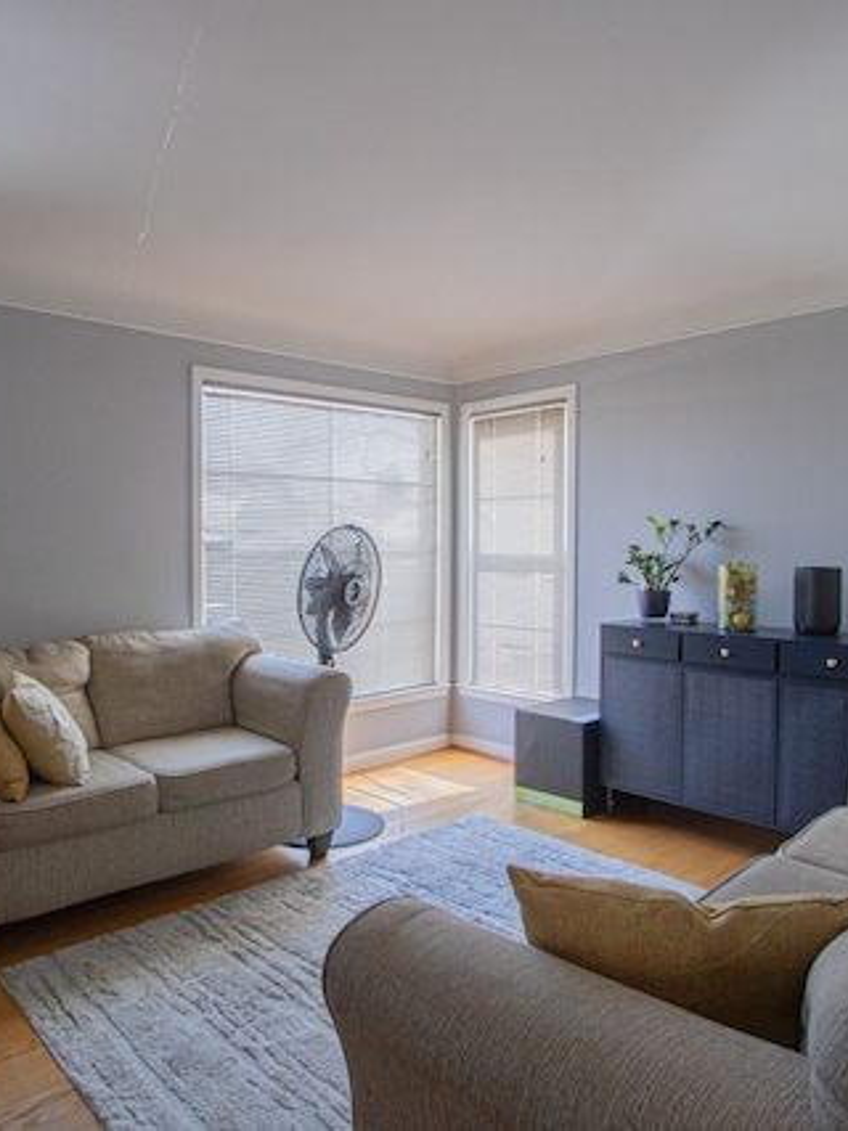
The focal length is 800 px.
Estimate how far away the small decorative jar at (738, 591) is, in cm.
321.3
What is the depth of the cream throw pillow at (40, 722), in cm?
245.9
